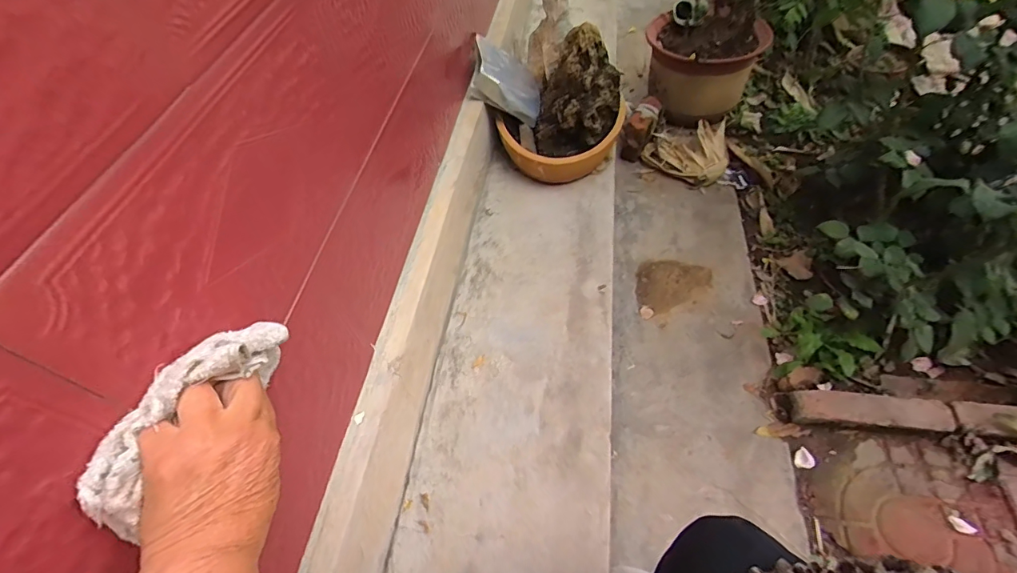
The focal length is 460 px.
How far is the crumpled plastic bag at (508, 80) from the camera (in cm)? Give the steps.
Edge pixels: (476, 35), (534, 126)
Real span: about 24.3 cm
Apparent span = sqrt((534 - 476)^2 + (126 - 35)^2) = 108 px
Depth = focal length * real span / apparent span = 460 * 24.3 / 108 = 103.5 cm
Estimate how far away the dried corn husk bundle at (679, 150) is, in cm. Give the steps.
Edge pixels: (640, 156), (729, 156)
Real span: about 23.7 cm
Apparent span = 729 - 640 = 89 px
Depth = focal length * real span / apparent span = 460 * 23.7 / 89 = 122.5 cm
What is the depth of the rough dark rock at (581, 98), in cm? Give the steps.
Edge pixels: (589, 22), (563, 157)
Real span: about 29.2 cm
Apparent span = sqrt((589 - 563)^2 + (157 - 22)^2) = 137 px
Depth = focal length * real span / apparent span = 460 * 29.2 / 137 = 98.0 cm
